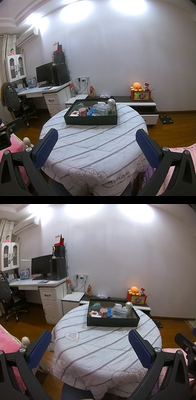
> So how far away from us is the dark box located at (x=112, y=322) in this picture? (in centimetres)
Approximately 45.2 cm.
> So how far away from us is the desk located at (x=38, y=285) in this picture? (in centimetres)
Approximately 117.5 cm.
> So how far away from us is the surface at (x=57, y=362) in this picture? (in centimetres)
Approximately 29.9 cm.
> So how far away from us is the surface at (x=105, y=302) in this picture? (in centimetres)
Approximately 65.5 cm.
